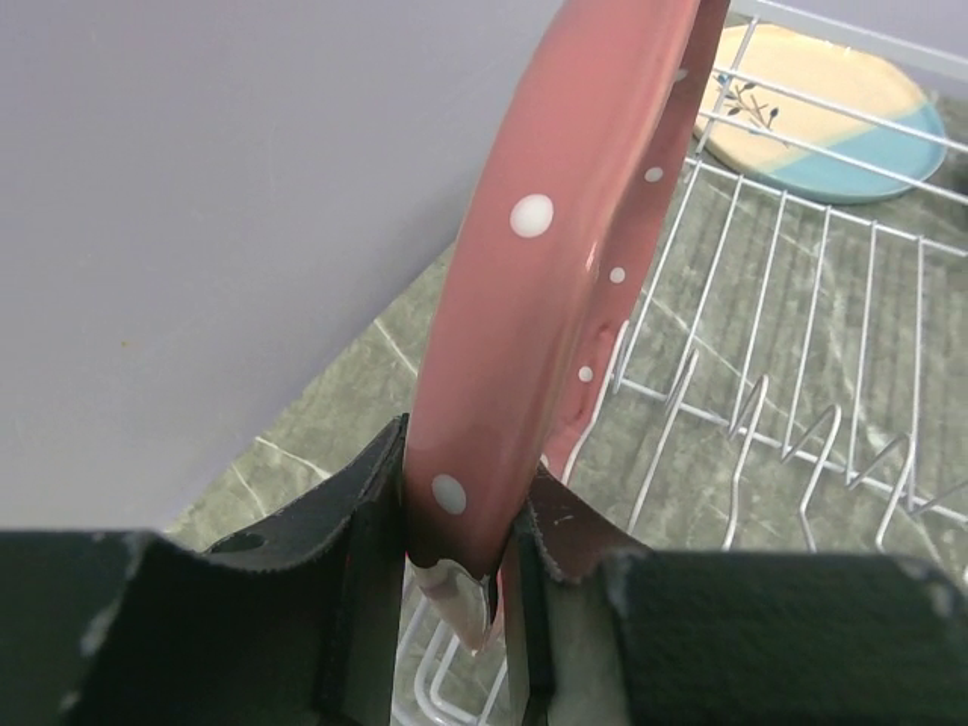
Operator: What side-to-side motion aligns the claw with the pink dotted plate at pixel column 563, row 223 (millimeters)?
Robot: 18 millimetres right
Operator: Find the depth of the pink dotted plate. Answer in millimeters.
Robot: 86 millimetres
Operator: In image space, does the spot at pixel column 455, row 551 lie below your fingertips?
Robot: yes
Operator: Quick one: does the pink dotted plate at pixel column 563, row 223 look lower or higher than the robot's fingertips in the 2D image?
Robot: higher
